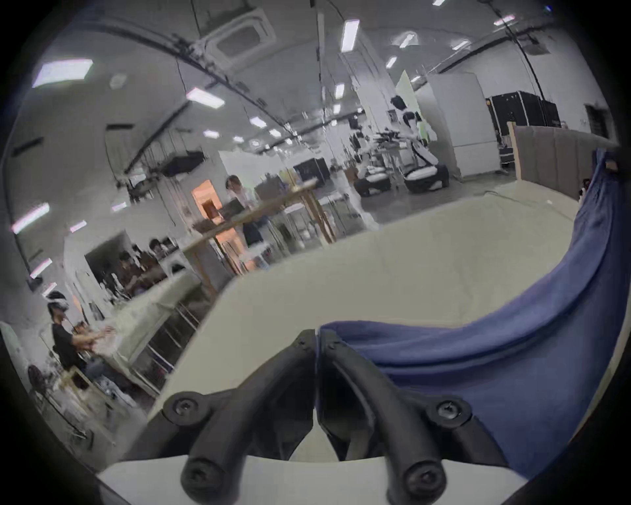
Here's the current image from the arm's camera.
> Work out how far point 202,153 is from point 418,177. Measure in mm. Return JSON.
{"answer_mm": 7199}
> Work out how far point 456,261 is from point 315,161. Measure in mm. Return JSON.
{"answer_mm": 7919}
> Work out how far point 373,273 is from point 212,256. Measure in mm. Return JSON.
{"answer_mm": 2441}
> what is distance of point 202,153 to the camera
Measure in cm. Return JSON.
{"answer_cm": 562.2}
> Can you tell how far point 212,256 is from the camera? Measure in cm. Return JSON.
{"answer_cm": 240.1}
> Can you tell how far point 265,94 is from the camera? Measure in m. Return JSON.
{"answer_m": 5.781}
